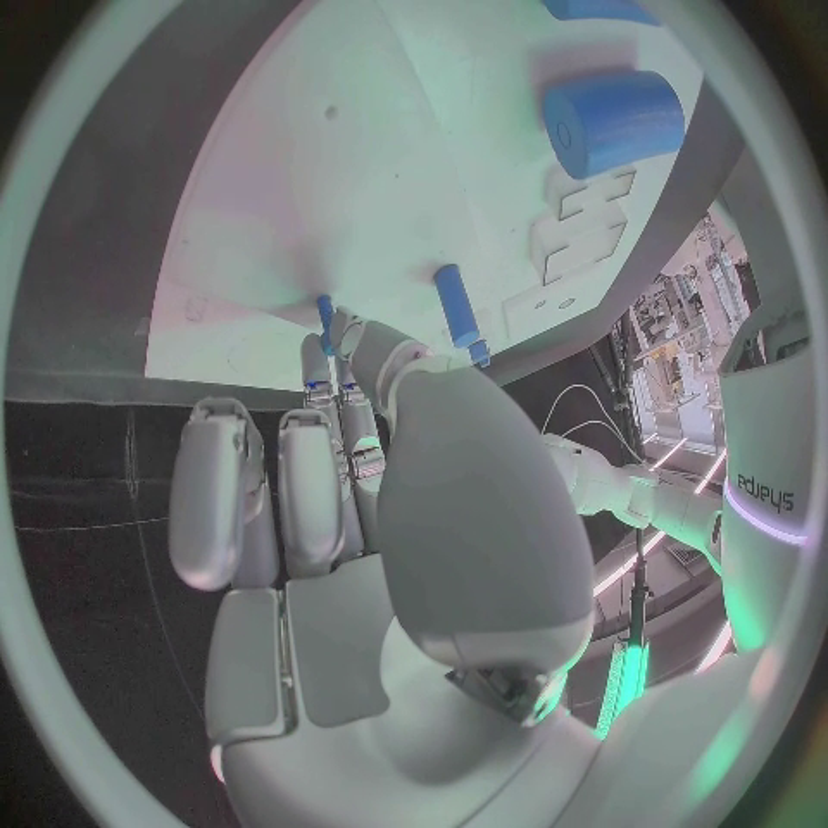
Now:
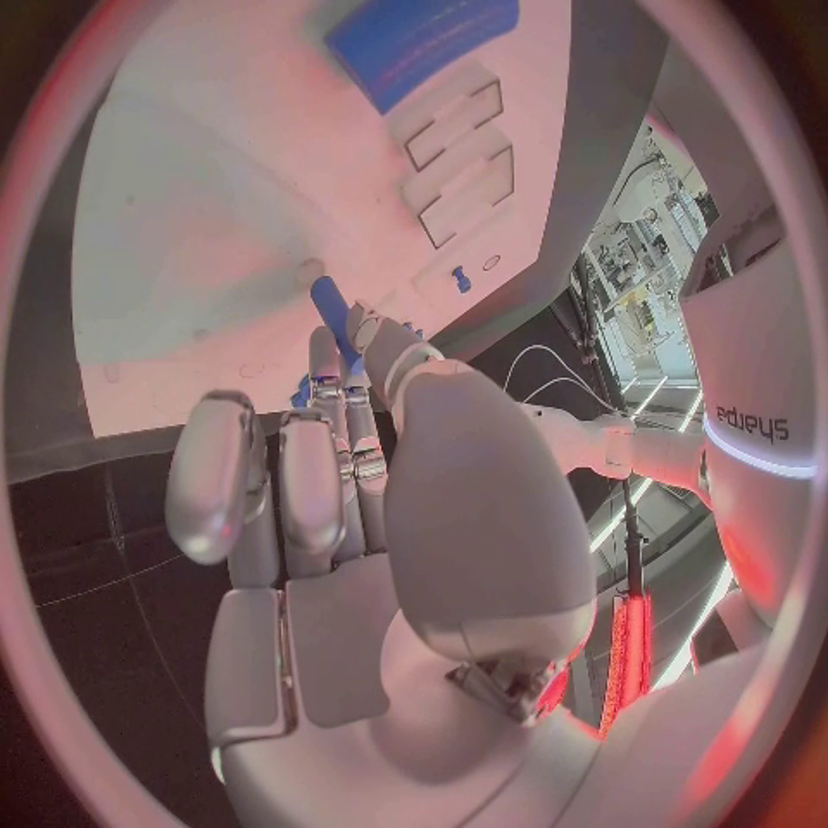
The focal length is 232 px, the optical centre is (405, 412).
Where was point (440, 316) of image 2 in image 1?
[508, 338]
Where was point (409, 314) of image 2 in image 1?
[489, 332]
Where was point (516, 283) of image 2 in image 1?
[574, 323]
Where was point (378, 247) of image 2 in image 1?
[495, 268]
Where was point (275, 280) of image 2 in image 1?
[406, 268]
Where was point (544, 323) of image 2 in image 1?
[583, 363]
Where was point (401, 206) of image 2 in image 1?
[526, 239]
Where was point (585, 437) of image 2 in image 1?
[614, 482]
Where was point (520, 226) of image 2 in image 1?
[597, 277]
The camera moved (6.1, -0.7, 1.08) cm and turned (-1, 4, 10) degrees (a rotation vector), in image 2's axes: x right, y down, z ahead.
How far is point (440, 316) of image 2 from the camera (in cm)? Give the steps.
In image 1: (508, 338)
Lens distortion: too large to triangulate
Depth by eye ≈ 30.2 cm
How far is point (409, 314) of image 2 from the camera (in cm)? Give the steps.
In image 1: (489, 332)
Lens distortion: too large to triangulate
Depth by eye ≈ 25.3 cm
